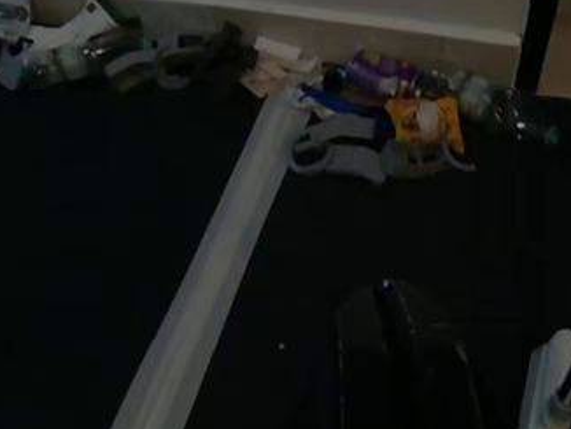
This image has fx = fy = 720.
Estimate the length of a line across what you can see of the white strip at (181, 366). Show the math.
Actual size ≈ 4.6 cm
Opposite edges: (147, 352), (202, 375)
Size in pixels = √((202 - 147)² + (375 - 352)²) = 60 px
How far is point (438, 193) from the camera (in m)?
0.602
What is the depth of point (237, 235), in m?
0.590
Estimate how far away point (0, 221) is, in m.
0.613
